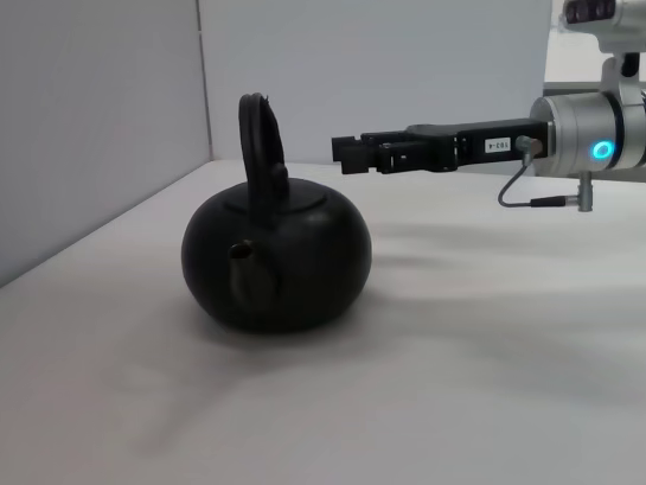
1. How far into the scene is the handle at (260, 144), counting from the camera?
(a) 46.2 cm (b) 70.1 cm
a
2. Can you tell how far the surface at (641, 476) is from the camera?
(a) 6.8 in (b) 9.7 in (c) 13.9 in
c
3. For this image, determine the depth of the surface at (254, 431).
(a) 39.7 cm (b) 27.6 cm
a
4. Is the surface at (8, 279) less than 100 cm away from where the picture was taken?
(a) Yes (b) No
a
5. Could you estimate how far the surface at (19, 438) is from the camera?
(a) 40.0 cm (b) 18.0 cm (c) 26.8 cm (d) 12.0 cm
a
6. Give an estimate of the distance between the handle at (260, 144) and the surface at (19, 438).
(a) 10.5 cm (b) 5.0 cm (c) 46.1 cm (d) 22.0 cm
d
